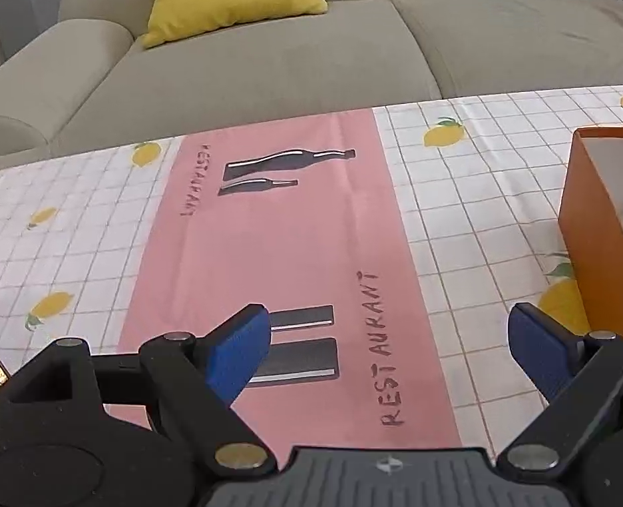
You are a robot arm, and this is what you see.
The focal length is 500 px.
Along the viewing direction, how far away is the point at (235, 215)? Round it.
58 centimeters
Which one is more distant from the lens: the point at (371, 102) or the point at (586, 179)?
The point at (371, 102)
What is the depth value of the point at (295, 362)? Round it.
42 centimeters
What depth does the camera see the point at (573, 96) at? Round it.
68 centimeters
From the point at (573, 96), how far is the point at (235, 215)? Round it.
55 centimeters
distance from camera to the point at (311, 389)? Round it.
40 centimeters
